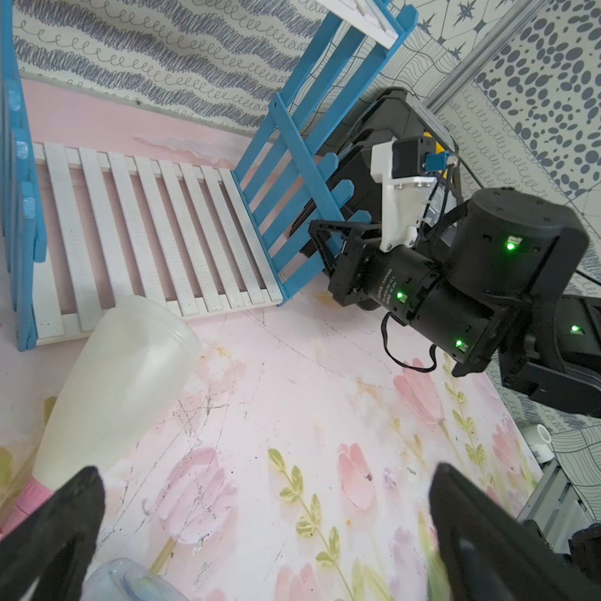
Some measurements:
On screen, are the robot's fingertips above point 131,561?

yes

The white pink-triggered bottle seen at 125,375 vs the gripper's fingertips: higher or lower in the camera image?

higher

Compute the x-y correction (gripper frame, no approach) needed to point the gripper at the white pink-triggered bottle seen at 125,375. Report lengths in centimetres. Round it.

10 to the left, 7 down

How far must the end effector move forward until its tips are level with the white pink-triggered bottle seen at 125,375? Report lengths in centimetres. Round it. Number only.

13

